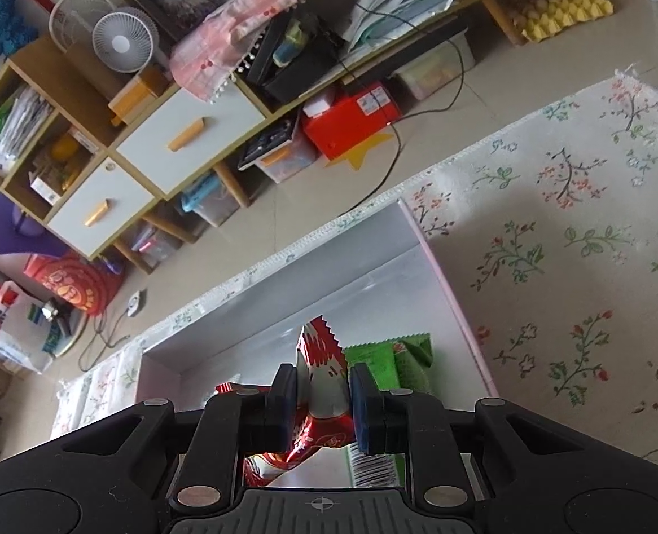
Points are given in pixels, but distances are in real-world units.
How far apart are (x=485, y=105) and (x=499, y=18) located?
263mm

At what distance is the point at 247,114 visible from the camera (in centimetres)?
94.9

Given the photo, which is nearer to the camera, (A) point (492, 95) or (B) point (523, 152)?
(B) point (523, 152)

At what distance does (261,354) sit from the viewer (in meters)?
0.314

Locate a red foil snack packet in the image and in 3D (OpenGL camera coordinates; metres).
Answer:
(319, 362), at (-0.003, -0.030, -0.130)

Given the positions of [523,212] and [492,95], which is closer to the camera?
[523,212]

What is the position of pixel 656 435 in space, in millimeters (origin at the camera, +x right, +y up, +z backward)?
(149, -76, -137)

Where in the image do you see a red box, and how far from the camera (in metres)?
[351,120], 0.982 metres

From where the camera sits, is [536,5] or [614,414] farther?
[536,5]

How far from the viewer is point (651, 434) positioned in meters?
0.139

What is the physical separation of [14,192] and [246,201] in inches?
29.12

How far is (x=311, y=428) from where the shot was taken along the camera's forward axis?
0.405 ft

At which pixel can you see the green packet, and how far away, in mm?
(393, 354), 202 mm

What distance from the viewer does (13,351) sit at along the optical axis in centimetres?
141.6

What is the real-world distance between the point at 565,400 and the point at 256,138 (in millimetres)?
1007

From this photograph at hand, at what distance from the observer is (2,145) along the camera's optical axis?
89.4 cm

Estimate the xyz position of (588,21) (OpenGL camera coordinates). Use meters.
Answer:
(0.665, 0.631, -0.790)

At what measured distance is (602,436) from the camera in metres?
0.155

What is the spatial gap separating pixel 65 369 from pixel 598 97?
1.768 m

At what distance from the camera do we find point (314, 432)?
0.407 feet
